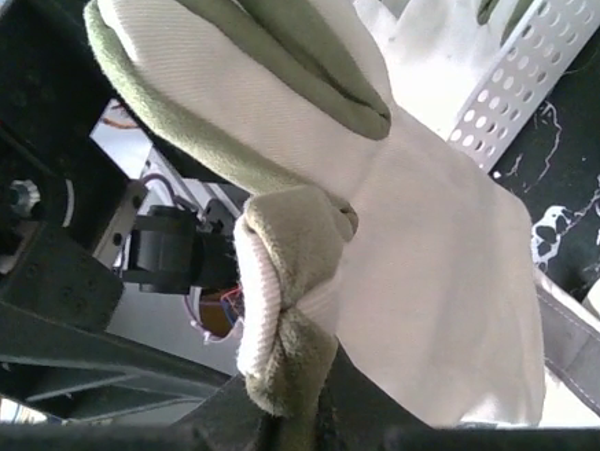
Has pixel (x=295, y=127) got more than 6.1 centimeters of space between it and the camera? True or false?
True.
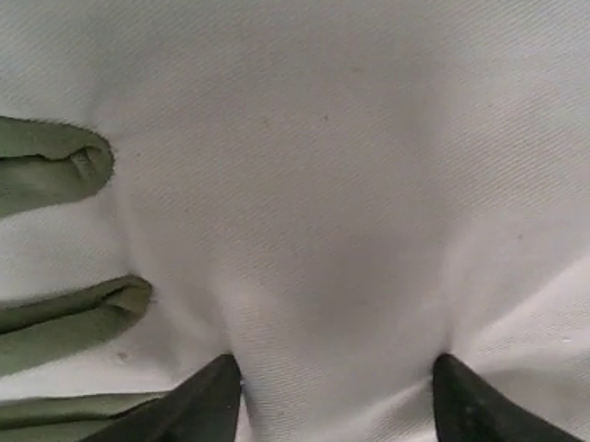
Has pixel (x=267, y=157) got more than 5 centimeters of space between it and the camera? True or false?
True.
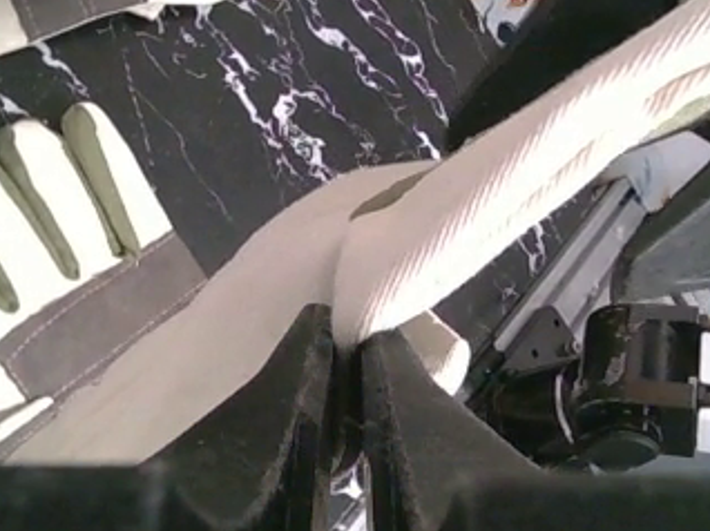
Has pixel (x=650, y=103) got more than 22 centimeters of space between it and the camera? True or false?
False.
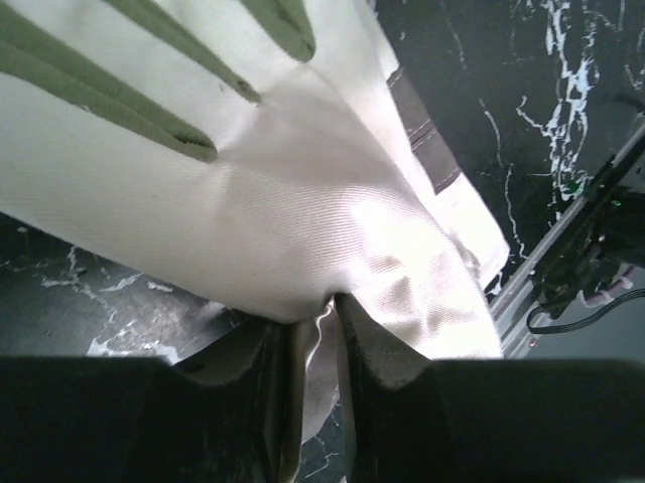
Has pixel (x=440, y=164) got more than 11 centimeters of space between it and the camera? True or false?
True.
